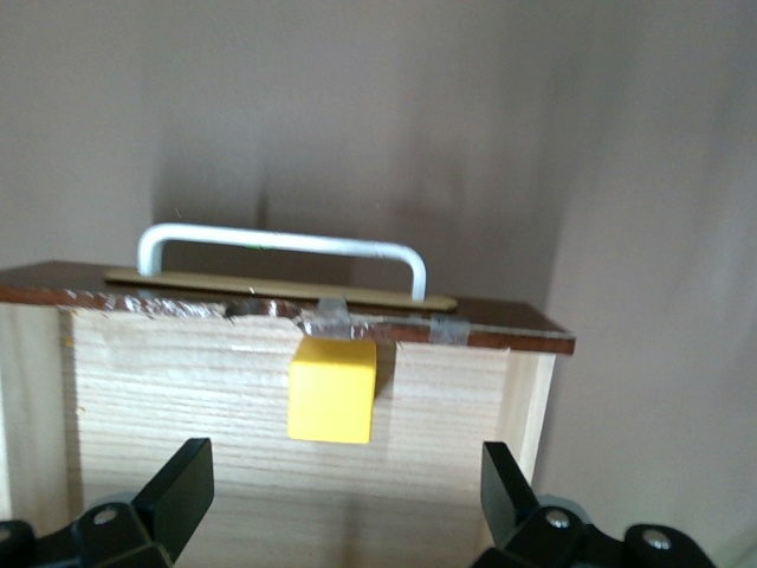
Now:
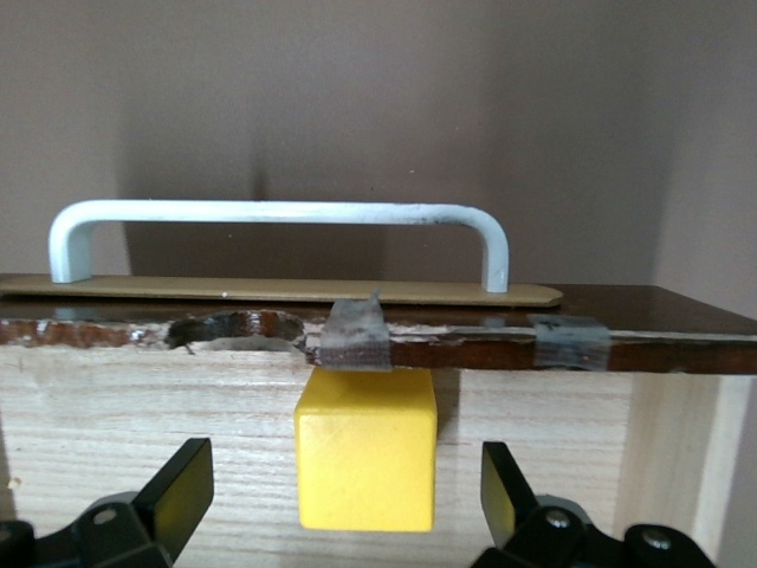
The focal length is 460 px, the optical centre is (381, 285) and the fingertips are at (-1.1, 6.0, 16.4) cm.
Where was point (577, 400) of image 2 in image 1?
[471, 373]
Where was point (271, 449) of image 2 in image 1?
[265, 395]
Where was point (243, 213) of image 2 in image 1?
[265, 242]
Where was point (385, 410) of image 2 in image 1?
[345, 366]
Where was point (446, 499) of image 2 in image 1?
[382, 437]
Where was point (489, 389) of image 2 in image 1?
[414, 363]
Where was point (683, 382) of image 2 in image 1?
[525, 360]
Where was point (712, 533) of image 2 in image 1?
[533, 450]
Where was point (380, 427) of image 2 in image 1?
[341, 376]
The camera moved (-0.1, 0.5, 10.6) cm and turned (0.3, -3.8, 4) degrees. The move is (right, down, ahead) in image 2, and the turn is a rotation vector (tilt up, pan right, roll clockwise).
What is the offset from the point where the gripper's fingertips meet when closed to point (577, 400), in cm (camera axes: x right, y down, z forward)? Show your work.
In image 1: (471, 373)
Lens distortion: small
With the camera's turn undone = (471, 373) rotated by (-0.3, 3.8, -4) degrees = (509, 369)
Shift in x = 509 − 577 = -68 px
Pixels from centre = 509 − 381 = 128 px
Depth = (focal length × move right − pixels from centre × move ahead) / shift = (460 × (-0.1) − 128 × 10.6) / (-68) = (-46 − 1356.8) / (-68) = -1402.8 / (-68) = 20.6 cm
Right of the camera = (x − centre x) × depth / focal length = (577 − 381) × 20.6 / 460 = 8.8 cm
Down from the camera = (y − centre y) × depth / focal length = (400 − 285) × 20.6 / 460 = 5.2 cm
From the fingertips = (right, down, depth) − fingertips = (8.8, 5.2, 20.6) − (-1.1, 6.0, 16.4) = (9.9, -0.8, 4.2) cm
Between the fingers? no
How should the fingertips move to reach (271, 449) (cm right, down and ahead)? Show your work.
In image 1: (265, 395)
Lens distortion: small
With the camera's turn undone = (265, 395) rotated by (-0.3, 3.8, -4) degrees = (305, 403)
Shift in y = 403 − 449 = -46 px
Pixels from centre = 403 − 285 = 118 px
Depth = (focal length × move down − pixels from centre × move ahead) / shift = (460 × 0.5 − 118 × 10.6) / (-46) = (230 − 1250.8) / (-46) = -1020.8 / (-46) = 22.2 cm
Right of the camera = (x − centre x) × depth / focal length = (271 − 381) × 22.2 / 460 = -5.3 cm
Down from the camera = (y − centre y) × depth / focal length = (449 − 285) × 22.2 / 460 = 7.9 cm
From the fingertips = (right, down, depth) − fingertips = (-5.3, 7.9, 22.2) − (-1.1, 6.0, 16.4) = (-4.2, 1.9, 5.8) cm
Between the fingers? no
